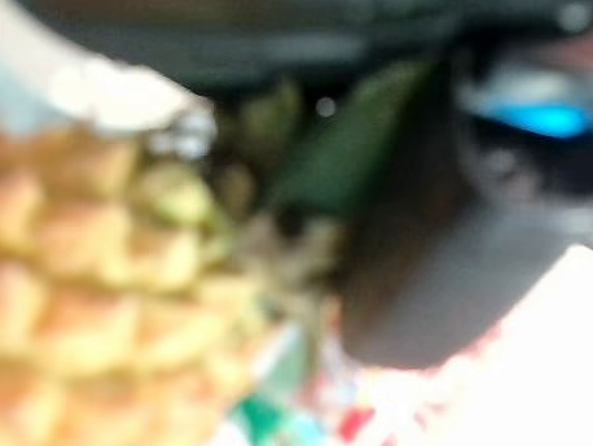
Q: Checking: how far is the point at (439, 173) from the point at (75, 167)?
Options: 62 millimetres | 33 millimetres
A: 62 millimetres
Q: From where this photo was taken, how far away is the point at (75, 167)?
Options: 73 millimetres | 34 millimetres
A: 73 millimetres
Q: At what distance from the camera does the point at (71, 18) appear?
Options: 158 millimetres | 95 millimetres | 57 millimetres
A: 57 millimetres
